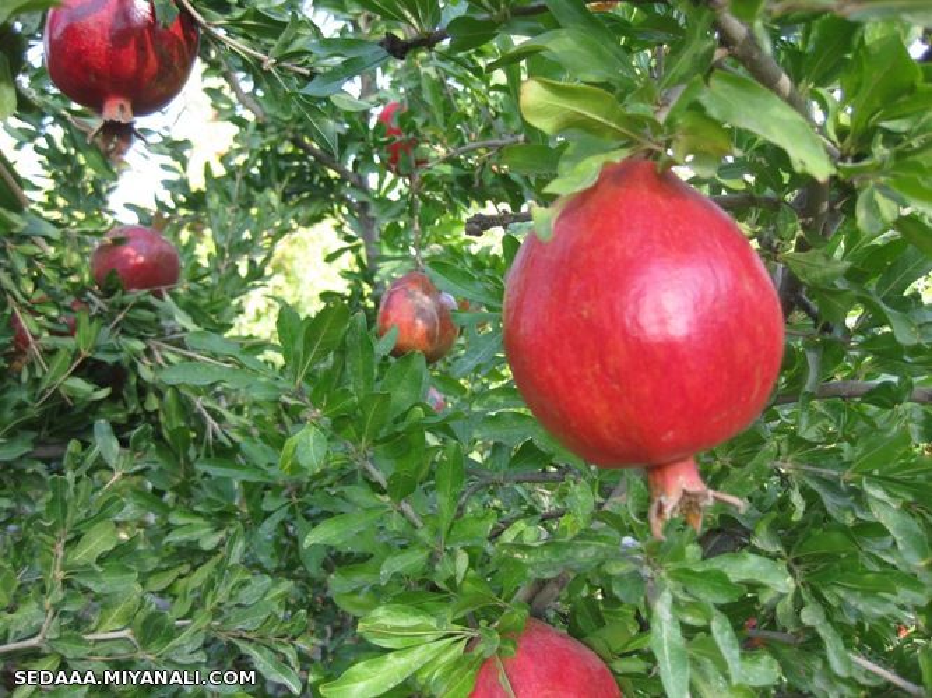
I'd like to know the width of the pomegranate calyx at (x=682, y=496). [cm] 2.8 cm, roughly.
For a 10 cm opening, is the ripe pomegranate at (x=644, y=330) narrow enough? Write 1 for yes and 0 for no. 1
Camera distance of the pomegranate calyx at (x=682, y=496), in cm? Its depth is about 47.0 cm.
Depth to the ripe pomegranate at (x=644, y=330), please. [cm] It's roughly 42.7 cm from the lens.
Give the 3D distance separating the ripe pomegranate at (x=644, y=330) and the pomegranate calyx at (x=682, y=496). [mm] Somewhere around 72 mm.
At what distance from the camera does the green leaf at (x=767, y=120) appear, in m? Roughly 0.416 m.
